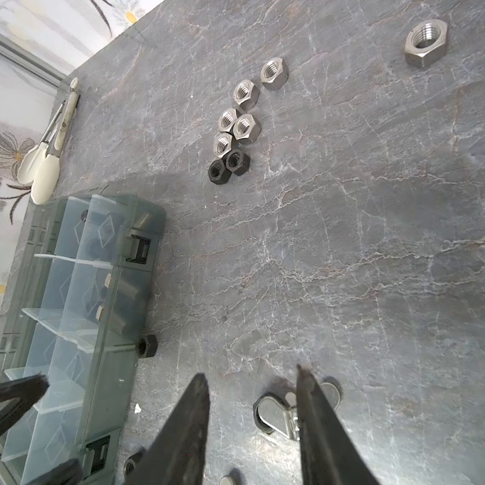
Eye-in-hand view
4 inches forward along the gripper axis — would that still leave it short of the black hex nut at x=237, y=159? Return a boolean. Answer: True
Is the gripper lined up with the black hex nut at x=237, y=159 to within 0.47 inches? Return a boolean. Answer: False
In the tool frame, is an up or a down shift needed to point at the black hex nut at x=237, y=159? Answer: Up
